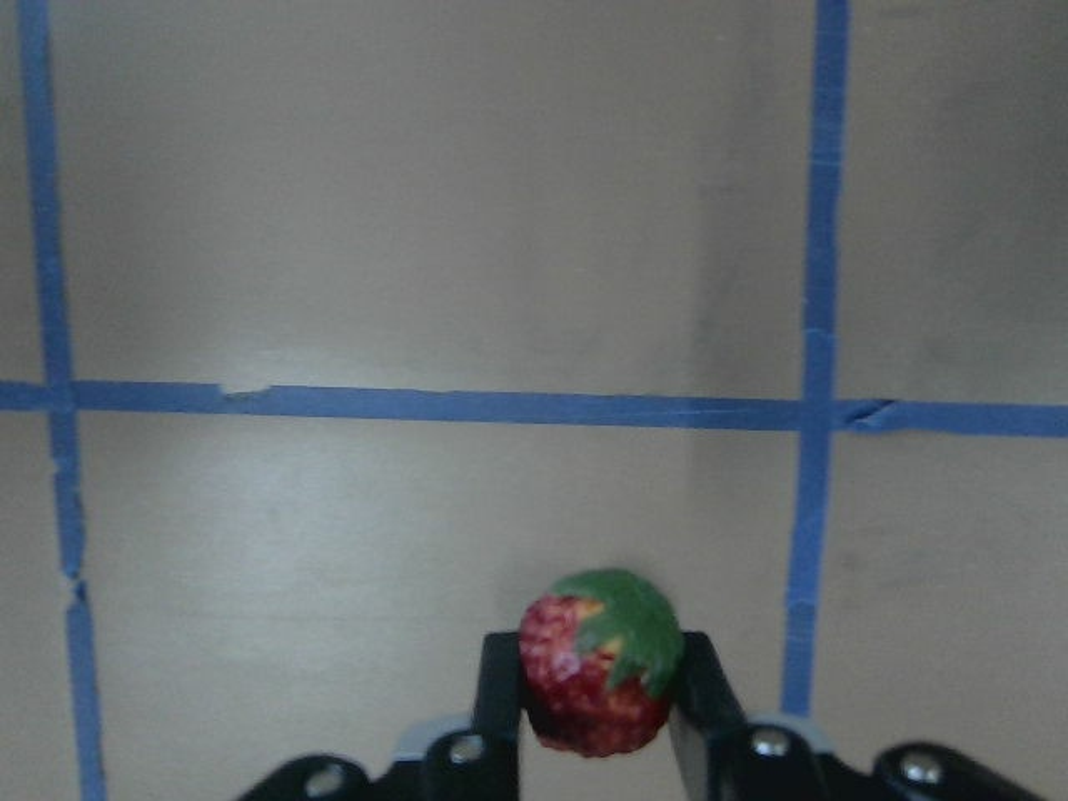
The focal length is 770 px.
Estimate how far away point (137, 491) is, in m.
0.257
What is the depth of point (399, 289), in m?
0.245
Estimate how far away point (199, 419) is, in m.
0.254
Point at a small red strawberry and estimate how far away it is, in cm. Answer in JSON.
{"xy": [598, 638], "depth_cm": 13.6}
